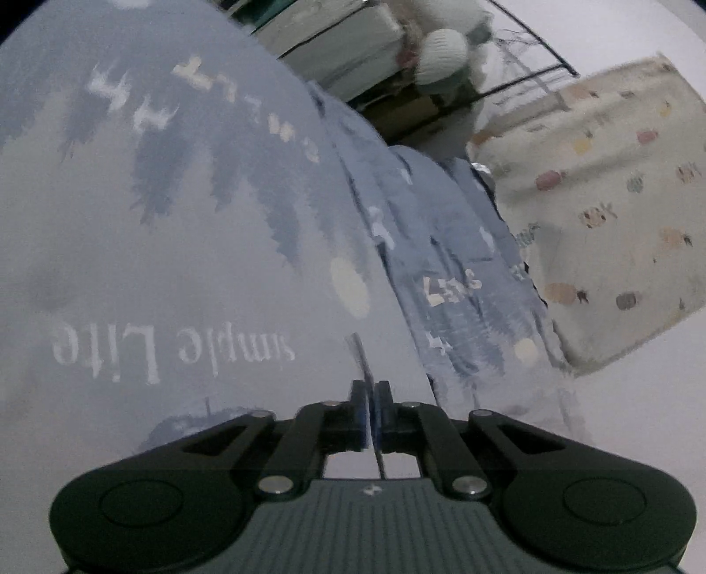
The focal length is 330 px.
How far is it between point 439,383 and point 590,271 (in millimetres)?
943

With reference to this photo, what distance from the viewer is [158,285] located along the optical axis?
6.59 inches

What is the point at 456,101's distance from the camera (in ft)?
3.87

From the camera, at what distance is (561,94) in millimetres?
1102

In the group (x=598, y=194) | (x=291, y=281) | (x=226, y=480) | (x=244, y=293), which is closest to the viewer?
(x=226, y=480)

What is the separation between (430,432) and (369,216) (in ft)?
1.73

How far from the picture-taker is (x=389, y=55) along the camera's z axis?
871mm

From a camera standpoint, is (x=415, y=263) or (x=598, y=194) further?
(x=598, y=194)

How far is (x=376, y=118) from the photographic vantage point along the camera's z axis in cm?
116.4

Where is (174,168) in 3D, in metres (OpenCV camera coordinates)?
(-0.156, -0.111, 0.209)

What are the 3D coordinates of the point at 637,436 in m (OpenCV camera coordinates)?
(1.061, 0.509, 0.918)

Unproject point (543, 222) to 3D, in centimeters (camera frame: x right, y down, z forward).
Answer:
(68.6, -34.6, 116.0)

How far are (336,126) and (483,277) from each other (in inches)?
21.41

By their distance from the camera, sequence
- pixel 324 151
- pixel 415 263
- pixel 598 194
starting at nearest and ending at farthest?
1. pixel 324 151
2. pixel 415 263
3. pixel 598 194

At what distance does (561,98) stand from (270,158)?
1.48 meters

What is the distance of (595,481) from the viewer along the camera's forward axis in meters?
0.05

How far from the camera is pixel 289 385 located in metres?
0.24

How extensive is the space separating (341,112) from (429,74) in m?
0.42

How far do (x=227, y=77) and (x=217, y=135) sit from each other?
14.3 centimetres

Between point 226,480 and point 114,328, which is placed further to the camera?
point 114,328

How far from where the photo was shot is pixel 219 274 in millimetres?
217

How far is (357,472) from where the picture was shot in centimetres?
26.0

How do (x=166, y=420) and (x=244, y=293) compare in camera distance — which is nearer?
(x=166, y=420)
